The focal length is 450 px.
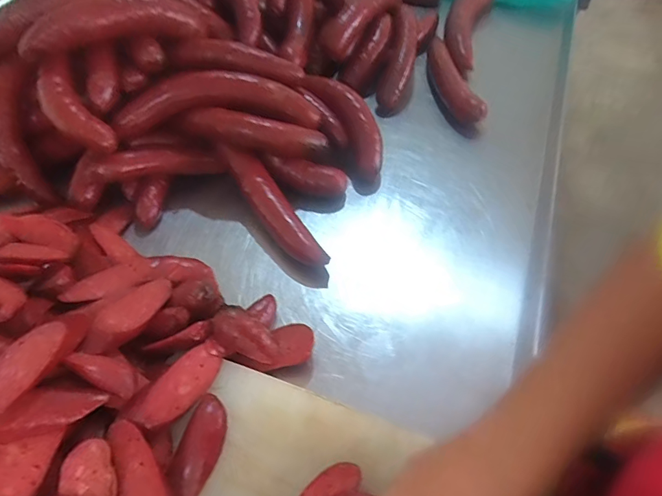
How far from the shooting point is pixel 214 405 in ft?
1.214

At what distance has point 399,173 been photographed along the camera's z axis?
0.585 metres

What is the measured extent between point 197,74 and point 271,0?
0.225 meters

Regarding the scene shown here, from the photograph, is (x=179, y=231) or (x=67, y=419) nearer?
(x=67, y=419)

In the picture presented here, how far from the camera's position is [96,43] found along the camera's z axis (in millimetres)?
515

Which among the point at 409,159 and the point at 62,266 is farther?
the point at 409,159

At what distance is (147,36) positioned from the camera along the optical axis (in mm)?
532

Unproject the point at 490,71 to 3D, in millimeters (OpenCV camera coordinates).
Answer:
(334, -369, 946)

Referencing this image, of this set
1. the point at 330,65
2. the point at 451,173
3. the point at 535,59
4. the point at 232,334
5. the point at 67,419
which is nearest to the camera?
the point at 67,419

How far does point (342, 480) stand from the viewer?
1.046ft

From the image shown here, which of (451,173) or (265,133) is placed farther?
(451,173)

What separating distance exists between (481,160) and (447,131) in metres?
0.075

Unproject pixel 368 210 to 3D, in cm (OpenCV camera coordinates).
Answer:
(4.7, -4.7, 56.8)

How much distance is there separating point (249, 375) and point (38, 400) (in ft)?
0.507

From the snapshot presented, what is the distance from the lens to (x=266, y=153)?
1.781ft

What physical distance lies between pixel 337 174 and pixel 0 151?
1.352 ft

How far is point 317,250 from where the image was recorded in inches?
18.99

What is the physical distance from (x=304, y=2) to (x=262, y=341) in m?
0.535

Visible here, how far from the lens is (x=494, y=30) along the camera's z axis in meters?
0.922

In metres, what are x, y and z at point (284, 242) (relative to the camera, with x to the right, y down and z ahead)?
(-0.052, -0.006, 0.497)

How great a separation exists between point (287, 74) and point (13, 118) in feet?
1.116

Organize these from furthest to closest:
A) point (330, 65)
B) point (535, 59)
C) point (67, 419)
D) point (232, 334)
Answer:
point (535, 59)
point (330, 65)
point (232, 334)
point (67, 419)

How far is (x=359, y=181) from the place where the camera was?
571 millimetres
